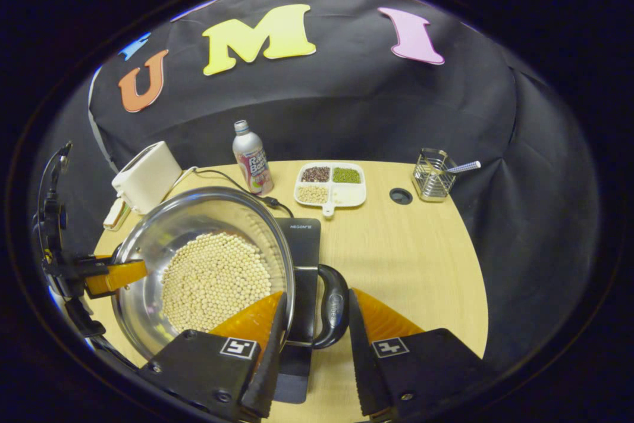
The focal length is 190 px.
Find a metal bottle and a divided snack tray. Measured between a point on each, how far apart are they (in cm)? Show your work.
Metal bottle: pixel (247, 143), depth ≈ 34.0 cm
Divided snack tray: pixel (347, 194), depth ≈ 40.5 cm
Offset in the image plane ≈ 23.3 cm
Depth offset = 40.5 - 34.0 = 6.5 cm
Total distance = √(offset in the image plane² + depth offset²) = √(23.3² + 6.5²) = 24.2 cm
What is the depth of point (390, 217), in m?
0.363
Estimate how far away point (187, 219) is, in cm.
23.1
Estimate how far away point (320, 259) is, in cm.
31.8
